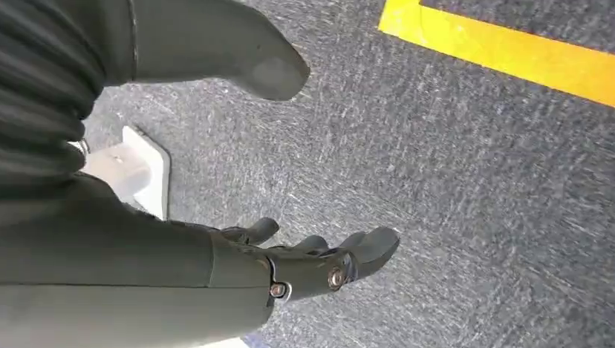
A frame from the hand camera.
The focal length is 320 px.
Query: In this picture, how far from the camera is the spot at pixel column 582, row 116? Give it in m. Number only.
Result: 0.48
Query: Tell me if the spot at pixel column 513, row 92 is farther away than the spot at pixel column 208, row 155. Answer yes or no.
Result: No
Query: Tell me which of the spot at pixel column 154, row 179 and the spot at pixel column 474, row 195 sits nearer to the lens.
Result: spot at pixel column 474, row 195
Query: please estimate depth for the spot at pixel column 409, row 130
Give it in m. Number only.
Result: 0.65
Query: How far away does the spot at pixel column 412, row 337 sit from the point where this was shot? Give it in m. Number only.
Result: 0.79
